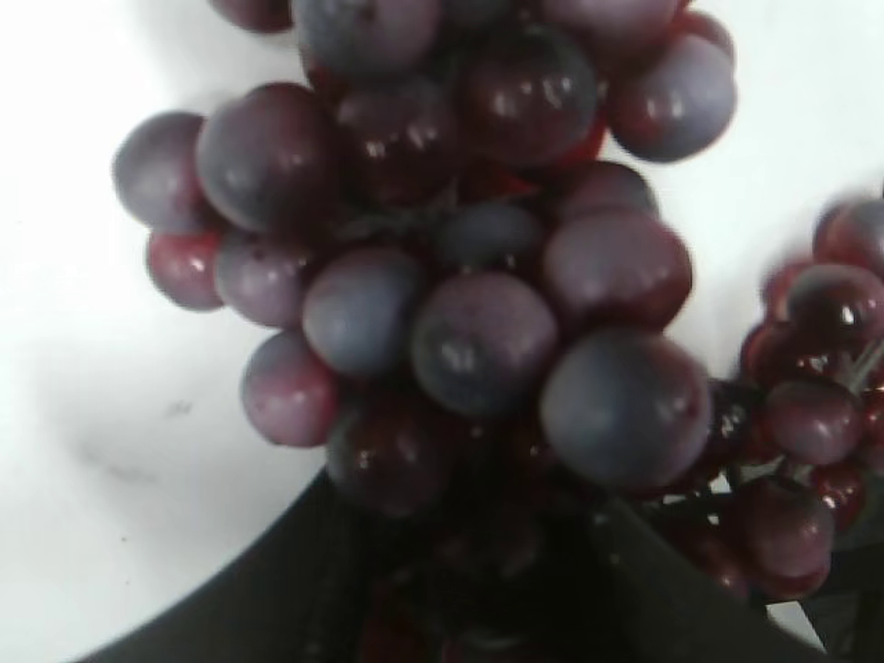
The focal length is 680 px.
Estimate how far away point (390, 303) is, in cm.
8.8
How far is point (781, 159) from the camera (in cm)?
15.0
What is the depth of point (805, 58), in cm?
14.3
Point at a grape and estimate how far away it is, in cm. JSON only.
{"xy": [470, 333], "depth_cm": 8.0}
